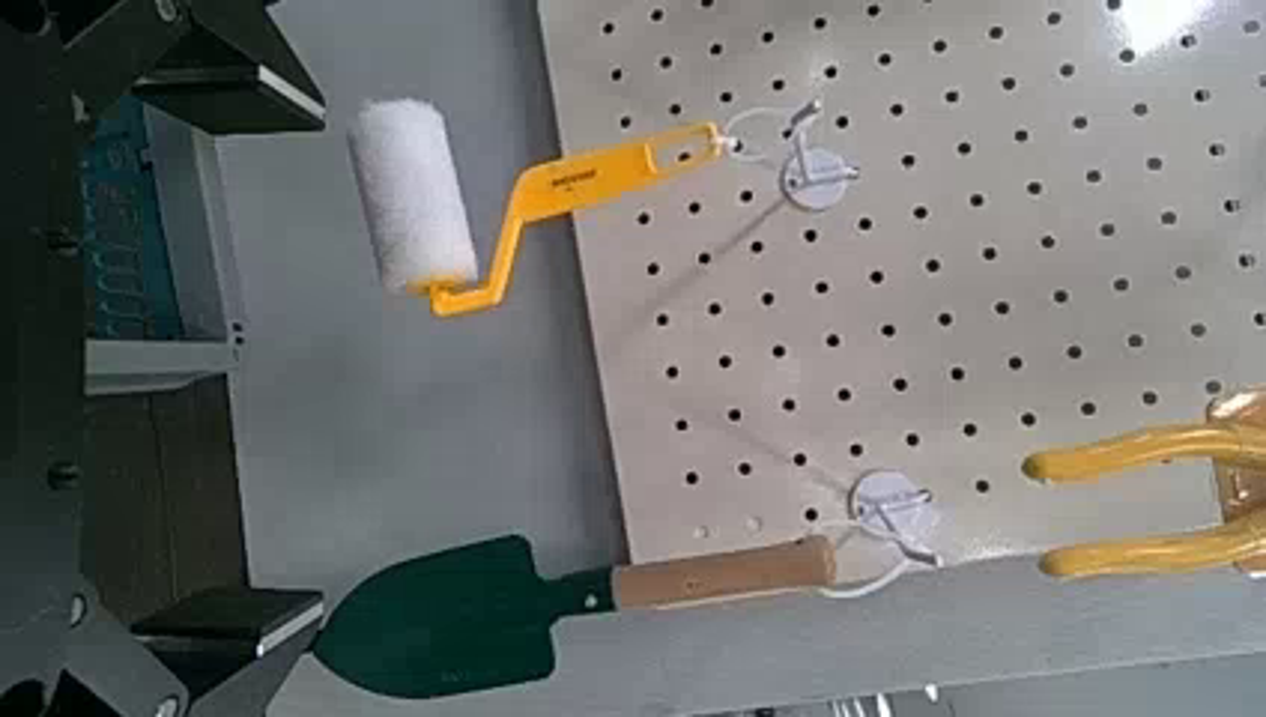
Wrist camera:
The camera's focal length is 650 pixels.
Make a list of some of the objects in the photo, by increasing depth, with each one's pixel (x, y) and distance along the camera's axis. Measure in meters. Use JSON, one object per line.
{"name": "yellow handled tool", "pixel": [1231, 443], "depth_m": 0.230}
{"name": "yellow paint roller", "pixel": [407, 177], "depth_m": 0.269}
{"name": "yellow handled tool", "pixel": [571, 183], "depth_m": 0.282}
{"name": "beige pegboard", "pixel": [1049, 231], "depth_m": 0.327}
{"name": "white hook", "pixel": [879, 503], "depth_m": 0.329}
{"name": "white hook", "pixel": [813, 177], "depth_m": 0.345}

